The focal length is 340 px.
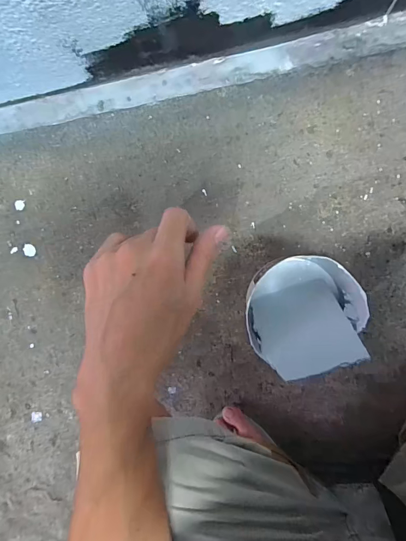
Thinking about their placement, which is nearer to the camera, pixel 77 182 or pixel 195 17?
pixel 195 17

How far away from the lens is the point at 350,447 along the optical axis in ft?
2.047

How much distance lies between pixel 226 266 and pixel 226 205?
0.373ft

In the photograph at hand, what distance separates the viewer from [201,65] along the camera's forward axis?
667 millimetres

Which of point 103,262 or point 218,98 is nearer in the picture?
point 103,262

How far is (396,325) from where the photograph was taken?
23.63 inches

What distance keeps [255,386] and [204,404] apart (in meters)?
0.103

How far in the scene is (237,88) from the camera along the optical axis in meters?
0.626

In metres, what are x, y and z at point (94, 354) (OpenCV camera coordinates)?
(-0.069, 0.053, 0.216)

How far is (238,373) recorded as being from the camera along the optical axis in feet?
2.109

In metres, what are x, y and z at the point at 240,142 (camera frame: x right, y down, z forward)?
(0.070, -0.235, 0.627)

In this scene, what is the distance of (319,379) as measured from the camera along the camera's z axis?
0.617m

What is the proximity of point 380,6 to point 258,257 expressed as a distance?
474mm

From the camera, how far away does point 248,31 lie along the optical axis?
1.938 ft

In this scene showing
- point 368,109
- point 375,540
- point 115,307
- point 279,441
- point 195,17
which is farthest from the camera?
point 279,441

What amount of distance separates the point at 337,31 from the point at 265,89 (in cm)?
16.8

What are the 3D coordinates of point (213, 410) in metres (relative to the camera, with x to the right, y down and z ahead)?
(0.019, 0.265, 0.645)

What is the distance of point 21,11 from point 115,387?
0.547 metres

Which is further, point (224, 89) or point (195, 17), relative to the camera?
point (224, 89)

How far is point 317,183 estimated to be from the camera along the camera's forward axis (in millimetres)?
610

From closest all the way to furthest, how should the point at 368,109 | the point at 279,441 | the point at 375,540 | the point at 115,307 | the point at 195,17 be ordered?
the point at 115,307 → the point at 375,540 → the point at 195,17 → the point at 368,109 → the point at 279,441

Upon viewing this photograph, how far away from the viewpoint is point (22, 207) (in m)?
0.695

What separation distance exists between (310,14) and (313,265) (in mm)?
418
